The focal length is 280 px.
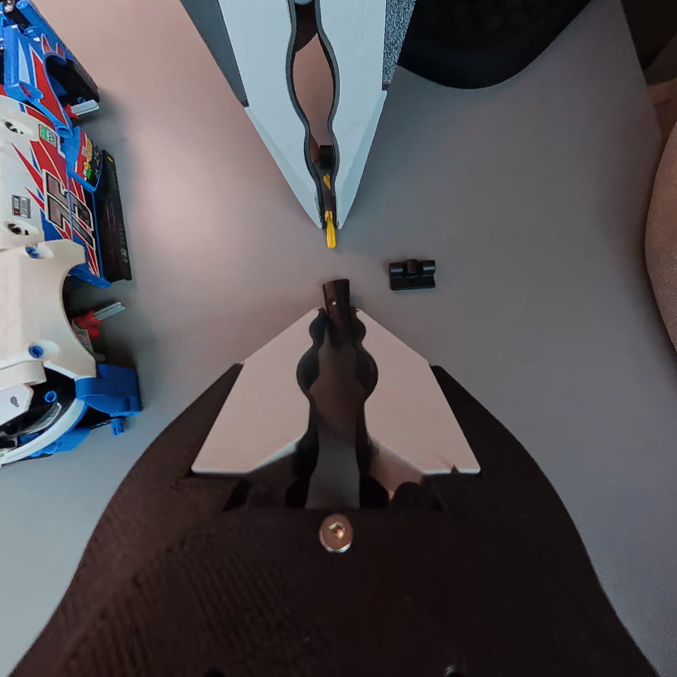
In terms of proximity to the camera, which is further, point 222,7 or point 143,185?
point 143,185

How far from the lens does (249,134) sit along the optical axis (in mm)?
192

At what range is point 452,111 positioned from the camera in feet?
0.604

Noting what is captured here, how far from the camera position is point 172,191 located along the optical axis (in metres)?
0.186

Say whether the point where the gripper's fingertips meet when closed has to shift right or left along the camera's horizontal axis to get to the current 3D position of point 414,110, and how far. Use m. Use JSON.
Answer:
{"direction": "right", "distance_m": 0.050}

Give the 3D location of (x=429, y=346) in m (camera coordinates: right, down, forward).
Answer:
(0.048, 0.004, 0.149)

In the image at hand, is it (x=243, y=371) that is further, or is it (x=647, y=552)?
(x=647, y=552)

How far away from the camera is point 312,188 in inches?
5.69

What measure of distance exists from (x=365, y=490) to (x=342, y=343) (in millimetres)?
71

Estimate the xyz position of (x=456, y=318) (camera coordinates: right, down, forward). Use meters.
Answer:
(0.063, -0.011, 0.152)

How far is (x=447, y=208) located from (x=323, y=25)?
10.2 centimetres

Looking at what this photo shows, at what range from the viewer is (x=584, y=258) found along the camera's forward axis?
154mm

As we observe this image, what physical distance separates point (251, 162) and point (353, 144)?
8.7 cm

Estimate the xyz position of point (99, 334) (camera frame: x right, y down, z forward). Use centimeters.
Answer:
(-13.8, -0.3, 16.4)

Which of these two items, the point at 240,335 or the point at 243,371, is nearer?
the point at 243,371

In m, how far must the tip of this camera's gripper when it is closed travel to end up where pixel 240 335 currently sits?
0.057

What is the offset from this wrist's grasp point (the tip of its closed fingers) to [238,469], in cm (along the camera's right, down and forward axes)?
(-2.2, 4.4, -8.9)

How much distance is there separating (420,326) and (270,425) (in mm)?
103

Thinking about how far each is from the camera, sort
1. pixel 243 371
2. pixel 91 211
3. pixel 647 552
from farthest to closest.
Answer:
pixel 91 211 > pixel 647 552 > pixel 243 371

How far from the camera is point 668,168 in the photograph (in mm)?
150

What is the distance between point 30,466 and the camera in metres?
0.148

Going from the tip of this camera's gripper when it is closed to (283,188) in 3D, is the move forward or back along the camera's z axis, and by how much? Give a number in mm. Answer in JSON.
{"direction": "forward", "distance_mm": 27}

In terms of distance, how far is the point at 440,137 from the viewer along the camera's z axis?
0.591ft

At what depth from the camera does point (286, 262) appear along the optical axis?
168 mm

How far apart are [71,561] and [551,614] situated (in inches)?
7.74

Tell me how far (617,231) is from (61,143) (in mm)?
324

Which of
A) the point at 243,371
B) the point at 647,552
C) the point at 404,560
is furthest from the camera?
the point at 647,552
